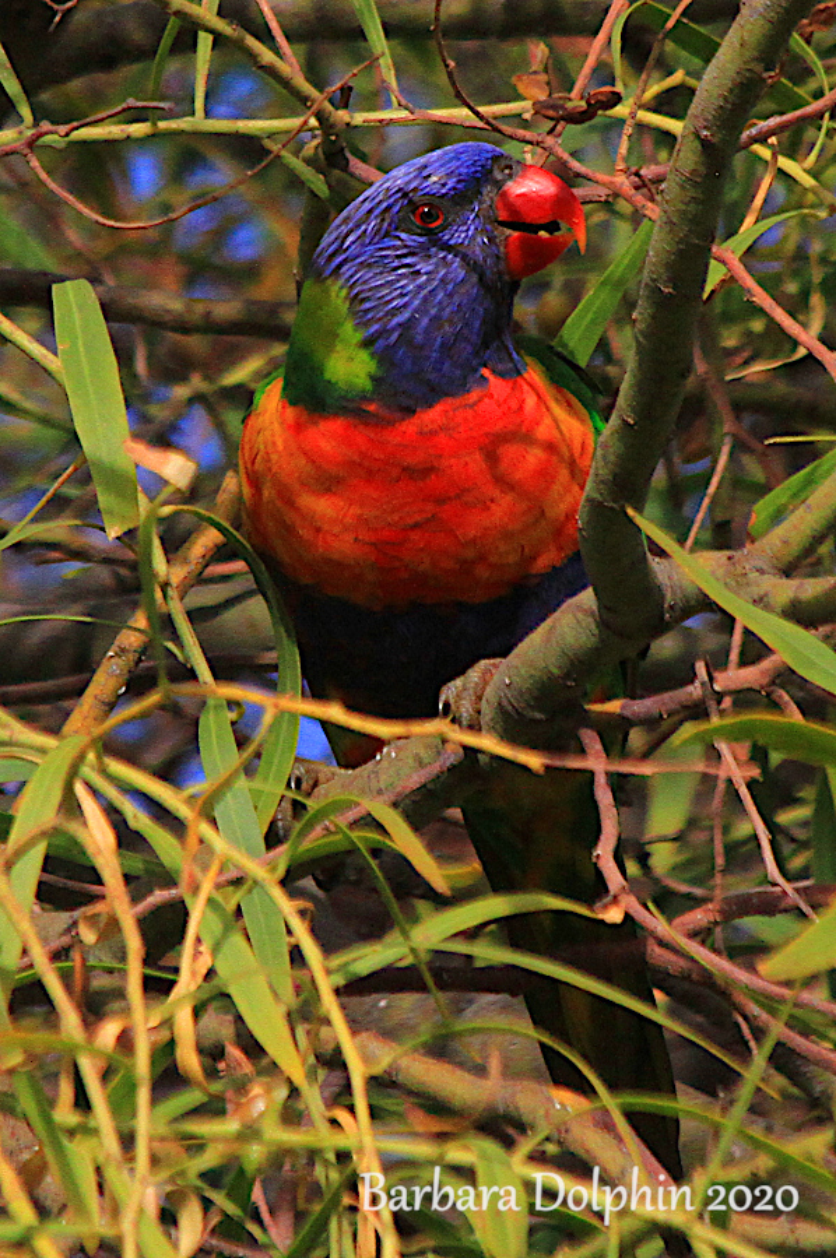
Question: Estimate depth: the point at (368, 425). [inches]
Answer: About 18.7 inches

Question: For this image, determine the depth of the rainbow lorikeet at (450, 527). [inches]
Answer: About 18.3 inches

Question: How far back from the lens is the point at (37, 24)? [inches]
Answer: About 19.7 inches

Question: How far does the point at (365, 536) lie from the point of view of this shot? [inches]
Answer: About 18.5 inches

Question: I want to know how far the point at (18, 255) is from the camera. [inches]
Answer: About 20.8 inches

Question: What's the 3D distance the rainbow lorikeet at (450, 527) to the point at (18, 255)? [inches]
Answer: About 6.0 inches

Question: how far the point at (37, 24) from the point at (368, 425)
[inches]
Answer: About 5.4 inches

